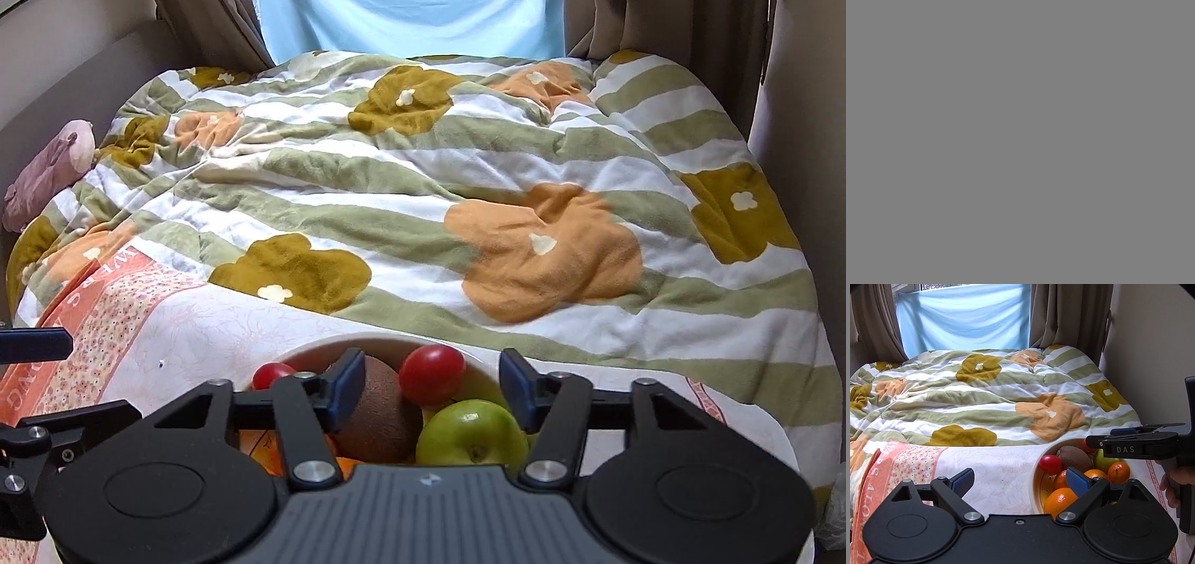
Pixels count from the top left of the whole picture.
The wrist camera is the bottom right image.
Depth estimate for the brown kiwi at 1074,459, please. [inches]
9.7 in
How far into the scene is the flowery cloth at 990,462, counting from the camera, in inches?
11.3 in
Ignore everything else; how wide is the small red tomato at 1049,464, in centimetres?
3.7 cm
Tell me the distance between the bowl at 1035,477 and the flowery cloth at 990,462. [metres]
0.091 m
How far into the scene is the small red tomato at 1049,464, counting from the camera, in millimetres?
241 mm
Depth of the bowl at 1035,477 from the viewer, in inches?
9.4 in
